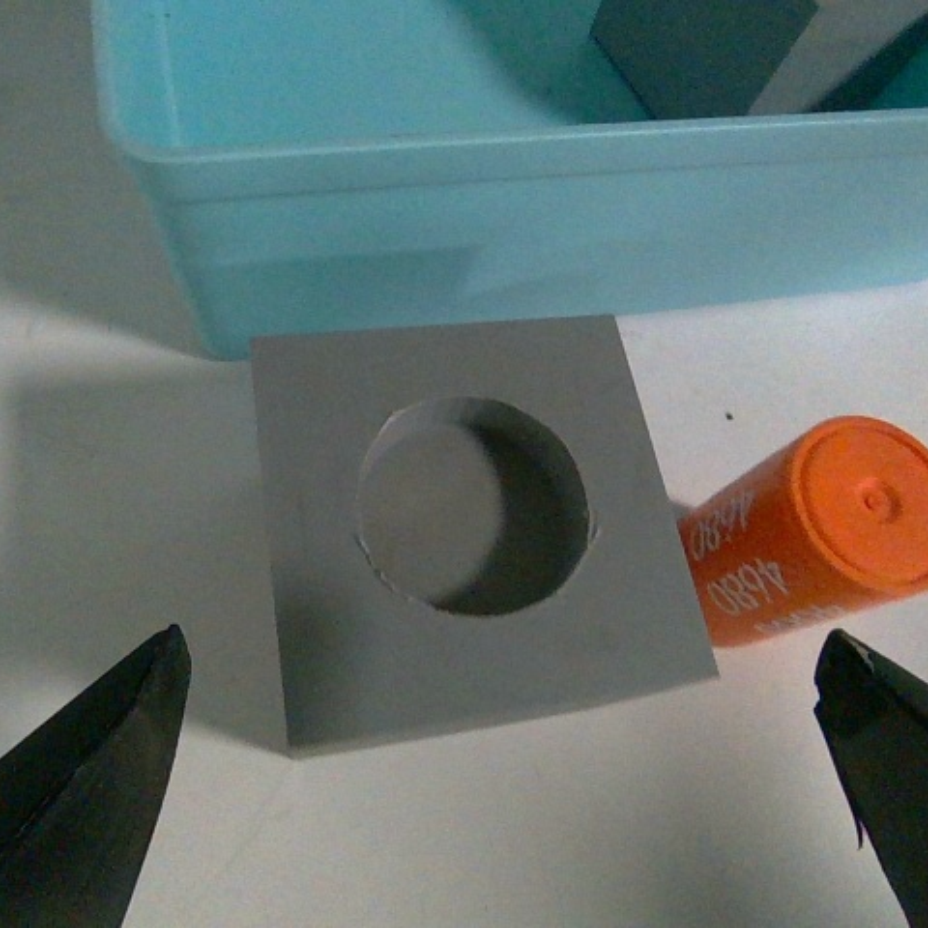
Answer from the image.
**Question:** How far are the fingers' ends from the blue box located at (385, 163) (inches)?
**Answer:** Roughly 4.7 in.

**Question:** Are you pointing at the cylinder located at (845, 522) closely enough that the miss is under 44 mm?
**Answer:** Nope.

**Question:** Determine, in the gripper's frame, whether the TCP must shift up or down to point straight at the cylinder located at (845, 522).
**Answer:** Down.

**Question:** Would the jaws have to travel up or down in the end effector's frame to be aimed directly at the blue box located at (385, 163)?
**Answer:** Up.

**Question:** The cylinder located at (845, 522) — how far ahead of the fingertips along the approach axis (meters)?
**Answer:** Roughly 0.071 m.

